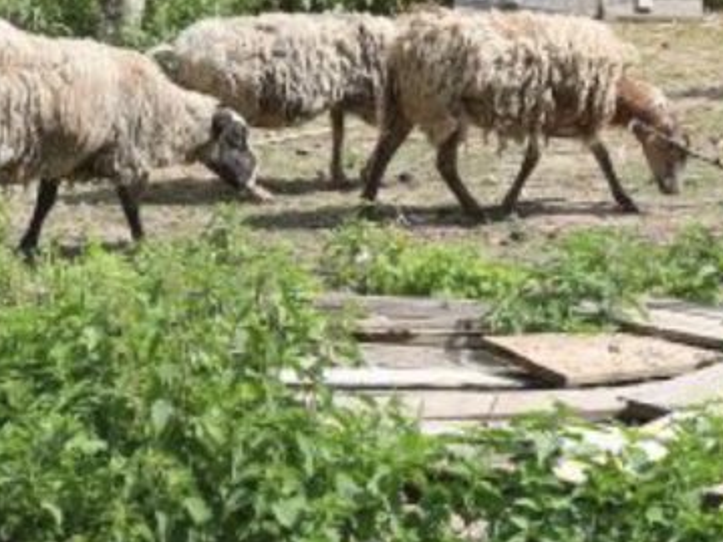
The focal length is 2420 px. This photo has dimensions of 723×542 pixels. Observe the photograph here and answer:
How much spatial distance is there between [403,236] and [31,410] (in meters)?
4.14

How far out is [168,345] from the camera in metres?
7.48

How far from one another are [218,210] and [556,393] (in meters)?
3.97

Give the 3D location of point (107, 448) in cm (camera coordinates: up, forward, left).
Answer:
(-53, 725, 76)

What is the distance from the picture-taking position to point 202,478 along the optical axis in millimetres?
7124

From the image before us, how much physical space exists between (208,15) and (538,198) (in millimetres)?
5224

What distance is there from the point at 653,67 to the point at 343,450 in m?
11.9

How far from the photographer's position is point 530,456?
24.1 ft

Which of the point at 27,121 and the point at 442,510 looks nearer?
the point at 442,510

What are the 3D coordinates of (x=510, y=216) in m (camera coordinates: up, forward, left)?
(0.30, 13.29, -0.81)

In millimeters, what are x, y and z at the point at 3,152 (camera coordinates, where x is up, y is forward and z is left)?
(570, 11563, 1722)

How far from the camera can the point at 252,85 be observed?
47.0ft

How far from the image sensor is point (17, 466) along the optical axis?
7193 mm

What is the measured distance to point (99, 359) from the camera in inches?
298

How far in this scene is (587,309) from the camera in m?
9.34

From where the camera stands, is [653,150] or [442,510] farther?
[653,150]

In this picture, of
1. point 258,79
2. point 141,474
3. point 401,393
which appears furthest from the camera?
point 258,79

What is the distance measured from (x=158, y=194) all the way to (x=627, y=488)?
7243 millimetres

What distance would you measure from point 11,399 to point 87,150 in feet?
14.5

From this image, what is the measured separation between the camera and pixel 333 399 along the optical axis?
761 centimetres

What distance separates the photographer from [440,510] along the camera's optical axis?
23.5 ft

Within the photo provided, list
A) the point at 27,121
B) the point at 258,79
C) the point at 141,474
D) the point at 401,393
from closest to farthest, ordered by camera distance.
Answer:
the point at 141,474, the point at 401,393, the point at 27,121, the point at 258,79

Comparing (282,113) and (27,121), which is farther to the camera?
(282,113)
